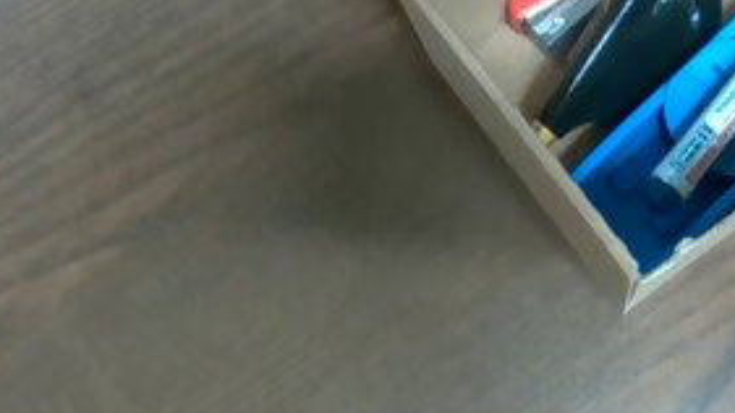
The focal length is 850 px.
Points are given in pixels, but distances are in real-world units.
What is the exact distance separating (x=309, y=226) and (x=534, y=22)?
126 millimetres

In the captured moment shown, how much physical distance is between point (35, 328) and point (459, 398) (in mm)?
186

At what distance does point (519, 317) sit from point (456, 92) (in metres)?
0.10

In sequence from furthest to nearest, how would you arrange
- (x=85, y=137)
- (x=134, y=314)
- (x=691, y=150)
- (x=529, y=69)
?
(x=85, y=137) → (x=134, y=314) → (x=529, y=69) → (x=691, y=150)

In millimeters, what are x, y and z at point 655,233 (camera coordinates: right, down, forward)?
(109, 10, 311)

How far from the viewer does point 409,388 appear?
0.34 m

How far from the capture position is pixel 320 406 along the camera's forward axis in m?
0.35

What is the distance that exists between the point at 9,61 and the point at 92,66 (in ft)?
0.14

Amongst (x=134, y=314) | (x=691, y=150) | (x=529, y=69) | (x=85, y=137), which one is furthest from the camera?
(x=85, y=137)

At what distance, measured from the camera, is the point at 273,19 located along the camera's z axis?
0.40 meters

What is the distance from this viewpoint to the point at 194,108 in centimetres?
39.5

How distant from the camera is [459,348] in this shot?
34.0cm

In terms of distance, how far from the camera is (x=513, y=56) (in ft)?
1.18

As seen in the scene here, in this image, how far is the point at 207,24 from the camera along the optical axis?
0.40 m

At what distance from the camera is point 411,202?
0.36m

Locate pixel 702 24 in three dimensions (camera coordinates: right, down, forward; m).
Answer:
(0.131, -0.072, 0.321)

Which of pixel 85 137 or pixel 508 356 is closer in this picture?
pixel 508 356

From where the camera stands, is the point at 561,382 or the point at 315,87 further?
the point at 315,87

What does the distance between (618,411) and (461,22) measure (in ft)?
0.56

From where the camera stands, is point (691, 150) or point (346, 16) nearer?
point (691, 150)

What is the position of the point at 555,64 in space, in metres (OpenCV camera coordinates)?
(0.079, -0.060, 0.352)

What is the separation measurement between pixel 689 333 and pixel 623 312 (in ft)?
0.09

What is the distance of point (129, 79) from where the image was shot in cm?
40.7
